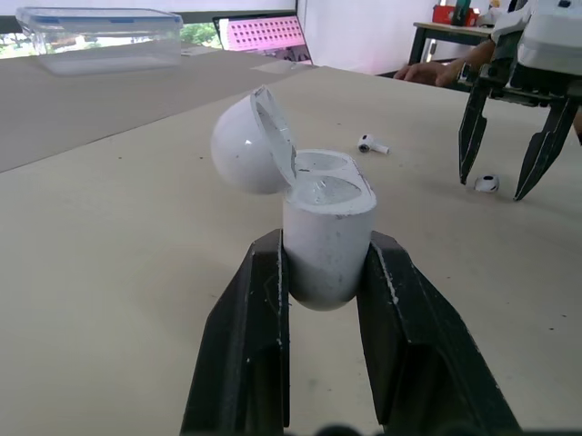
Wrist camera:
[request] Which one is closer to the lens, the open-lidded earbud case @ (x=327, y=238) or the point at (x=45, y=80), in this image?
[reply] the open-lidded earbud case @ (x=327, y=238)
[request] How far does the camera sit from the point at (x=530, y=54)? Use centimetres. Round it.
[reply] ~19 cm
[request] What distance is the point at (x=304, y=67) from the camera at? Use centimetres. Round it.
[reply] ~64 cm
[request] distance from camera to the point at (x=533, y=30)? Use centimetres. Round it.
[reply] ~18 cm
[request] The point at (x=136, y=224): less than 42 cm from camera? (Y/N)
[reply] Y
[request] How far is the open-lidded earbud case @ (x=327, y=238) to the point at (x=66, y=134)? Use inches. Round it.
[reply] ~13 in
